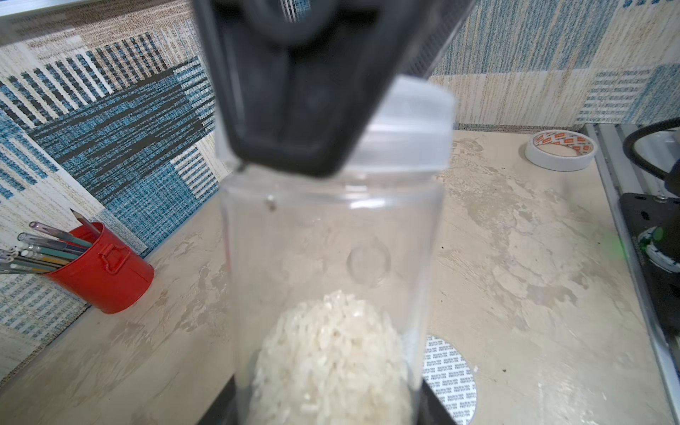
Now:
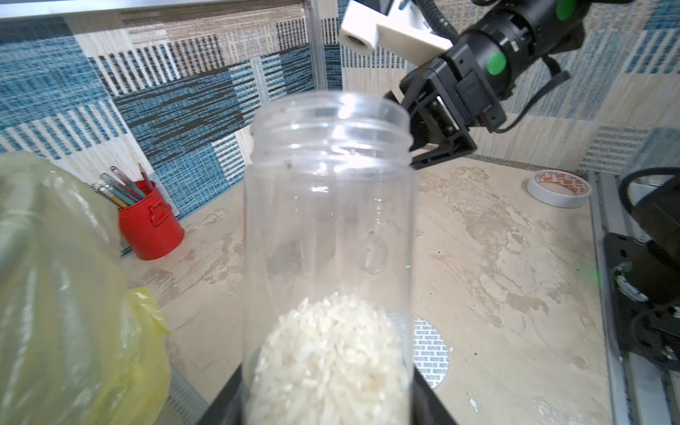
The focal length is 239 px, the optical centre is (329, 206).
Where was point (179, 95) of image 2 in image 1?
[116, 112]
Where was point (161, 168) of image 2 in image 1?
[113, 202]
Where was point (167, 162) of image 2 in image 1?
[119, 194]
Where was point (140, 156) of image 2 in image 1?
[82, 194]
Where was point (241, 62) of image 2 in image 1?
[187, 61]
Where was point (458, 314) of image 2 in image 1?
[476, 322]
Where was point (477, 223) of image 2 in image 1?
[479, 205]
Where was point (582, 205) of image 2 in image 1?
[589, 165]
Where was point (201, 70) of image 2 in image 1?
[139, 78]
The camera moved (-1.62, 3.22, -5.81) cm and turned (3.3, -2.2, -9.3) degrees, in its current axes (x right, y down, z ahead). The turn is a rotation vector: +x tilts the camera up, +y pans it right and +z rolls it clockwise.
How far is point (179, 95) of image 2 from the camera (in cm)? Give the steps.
Match in image 1: (116, 112)
Lens distortion: small, but non-square pixels can throw off triangulation
Estimated depth ≈ 51.4 cm
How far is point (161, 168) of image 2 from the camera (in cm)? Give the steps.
Match in image 1: (113, 202)
Lens distortion: small
Corrected for the turn = (113, 202) rotated by (-3.3, 2.2, 9.3) degrees = (132, 183)
Parallax in x = 132 - 161 = -29 px
Pixels from centre = 132 - 329 = -197 px
Depth = (focal length × move right - pixels from centre × move ahead) / parallax = (239 × (-1.62) - (-197) × (-5.81)) / (-29) = (-387.18 - 1144.57) / (-29) = -1531.75 / (-29) = 52.8 cm
